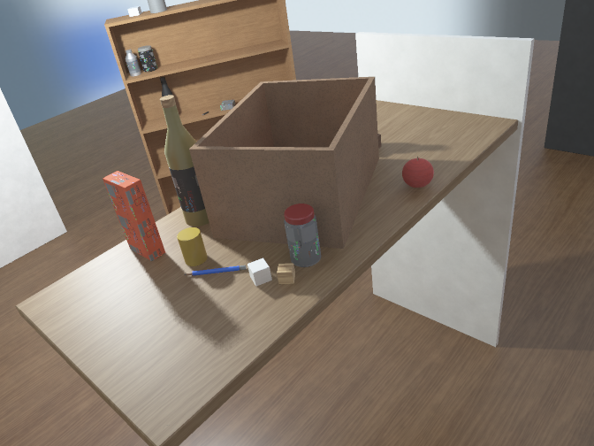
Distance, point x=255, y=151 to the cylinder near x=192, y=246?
The vector from point x=255, y=151 to the cylinder near x=192, y=246 has a length of 23.4 cm.
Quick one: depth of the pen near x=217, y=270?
The camera's distance to the pen near x=217, y=270 comes out to 99.4 cm.
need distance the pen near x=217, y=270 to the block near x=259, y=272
A string stretched from the pen near x=217, y=270 to the block near x=259, y=272 would measure 10.8 cm.
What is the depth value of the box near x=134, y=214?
The depth of the box near x=134, y=214 is 99.8 cm.
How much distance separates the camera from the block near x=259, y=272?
The depth of the block near x=259, y=272 is 93.5 cm.
